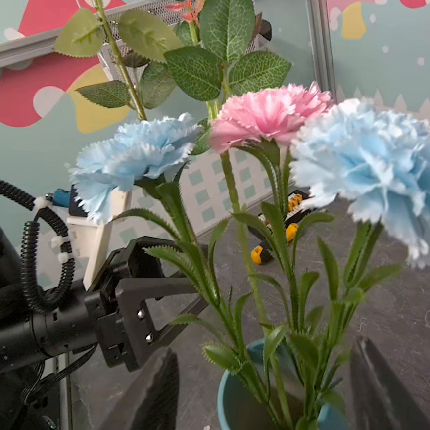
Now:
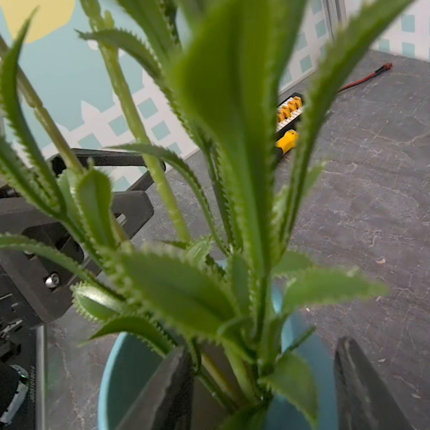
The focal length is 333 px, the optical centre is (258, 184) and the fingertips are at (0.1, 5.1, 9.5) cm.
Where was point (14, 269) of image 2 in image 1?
[130, 327]
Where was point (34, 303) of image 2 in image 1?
[137, 353]
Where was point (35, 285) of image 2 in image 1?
[140, 340]
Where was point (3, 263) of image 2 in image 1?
[124, 322]
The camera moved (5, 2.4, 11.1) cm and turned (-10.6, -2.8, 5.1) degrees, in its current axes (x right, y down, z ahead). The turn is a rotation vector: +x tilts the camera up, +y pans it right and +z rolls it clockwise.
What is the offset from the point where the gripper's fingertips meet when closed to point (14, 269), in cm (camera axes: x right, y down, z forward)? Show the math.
Match in image 1: (130, 327)
Lens distortion: small
Corrected for the turn = (130, 327) rotated by (10.6, 2.8, -5.1) degrees = (165, 266)
Disparity in x = 165 - 14 = 151 px
Pixels from centre = 165 - 258 = -93 px
Depth = (focal length · move right - pixels from centre · move ahead) / disparity = (333 · 5 - (-93) · 11.1) / 151 = (1665 - (-1032.3)) / 151 = 2697.3 / 151 = 17.9 cm
Right of the camera ≈ -13.2 cm
Down from the camera ≈ 4.3 cm
From the fingertips = (right, down, depth) - fingertips = (-13.2, 4.3, 17.9) - (0.1, 5.1, 9.5) = (-13.3, -0.8, 8.4) cm
Would closing now pinch that exact spot? no
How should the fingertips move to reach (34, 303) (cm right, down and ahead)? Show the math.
Match in image 1: (137, 353)
Lens distortion: small
Corrected for the turn = (137, 353) rotated by (10.6, 2.8, -5.1) degrees = (175, 288)
Disparity in x = 175 - 34 = 141 px
Pixels from centre = 175 - 258 = -83 px
Depth = (focal length · move right - pixels from centre · move ahead) / disparity = (333 · 5 - (-83) · 11.1) / 141 = (1665 - (-921.3)) / 141 = 2586.3 / 141 = 18.3 cm
Right of the camera ≈ -12.3 cm
Down from the camera ≈ 6.1 cm
From the fingertips = (right, down, depth) - fingertips = (-12.3, 6.1, 18.3) - (0.1, 5.1, 9.5) = (-12.4, 1.0, 8.8) cm
Would closing now pinch that exact spot? no
